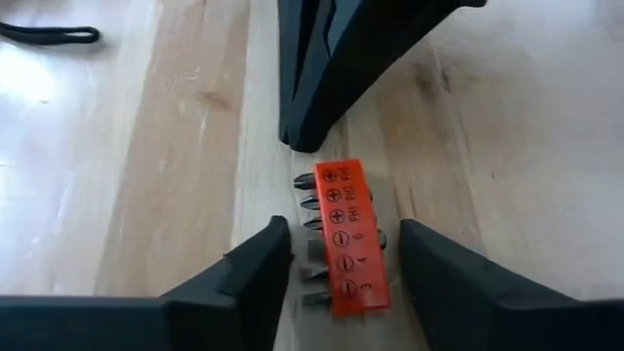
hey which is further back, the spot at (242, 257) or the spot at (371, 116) The spot at (371, 116)
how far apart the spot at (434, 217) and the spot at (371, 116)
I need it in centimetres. 4 cm
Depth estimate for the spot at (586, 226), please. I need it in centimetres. 10 cm
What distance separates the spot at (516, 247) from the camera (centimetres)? 10 cm
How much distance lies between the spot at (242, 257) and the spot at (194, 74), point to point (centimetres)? 9 cm
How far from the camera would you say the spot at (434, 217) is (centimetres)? 11 cm
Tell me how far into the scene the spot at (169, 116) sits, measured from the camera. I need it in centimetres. 12 cm
